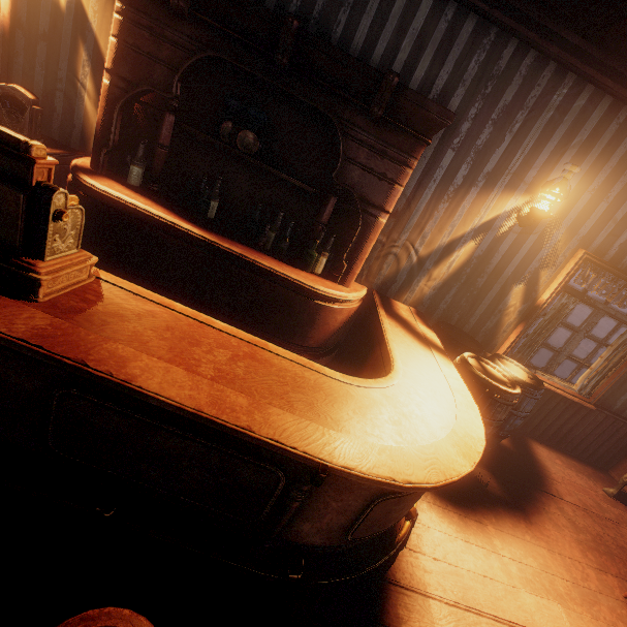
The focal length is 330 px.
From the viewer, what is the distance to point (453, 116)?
9.61ft

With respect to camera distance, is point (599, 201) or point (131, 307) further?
point (599, 201)

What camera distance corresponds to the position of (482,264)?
391 centimetres

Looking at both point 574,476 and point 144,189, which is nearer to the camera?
point 144,189

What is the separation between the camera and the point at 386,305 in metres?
3.81

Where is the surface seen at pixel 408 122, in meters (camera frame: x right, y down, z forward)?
(0.88, -1.77, 3.05)

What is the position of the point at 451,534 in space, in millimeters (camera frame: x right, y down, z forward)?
(1110, 1773, 2619)

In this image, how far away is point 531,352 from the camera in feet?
13.9

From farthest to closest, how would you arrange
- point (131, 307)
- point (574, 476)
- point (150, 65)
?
point (574, 476), point (150, 65), point (131, 307)

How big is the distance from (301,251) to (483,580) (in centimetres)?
341

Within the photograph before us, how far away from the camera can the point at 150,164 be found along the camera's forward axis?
3.43 m

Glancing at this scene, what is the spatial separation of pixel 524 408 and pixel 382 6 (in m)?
4.22

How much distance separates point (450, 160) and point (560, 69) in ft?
3.96

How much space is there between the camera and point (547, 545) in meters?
2.98

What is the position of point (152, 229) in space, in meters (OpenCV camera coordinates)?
(-1.54, -0.80, 3.20)

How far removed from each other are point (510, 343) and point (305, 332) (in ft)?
8.86

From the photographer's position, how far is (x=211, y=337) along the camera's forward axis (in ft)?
5.94

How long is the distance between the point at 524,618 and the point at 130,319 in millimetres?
3191

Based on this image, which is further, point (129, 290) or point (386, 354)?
point (386, 354)

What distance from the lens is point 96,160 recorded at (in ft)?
11.2

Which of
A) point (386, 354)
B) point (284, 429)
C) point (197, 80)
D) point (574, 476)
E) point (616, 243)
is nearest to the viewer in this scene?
point (284, 429)

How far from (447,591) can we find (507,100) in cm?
426

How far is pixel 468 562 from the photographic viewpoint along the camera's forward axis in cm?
246
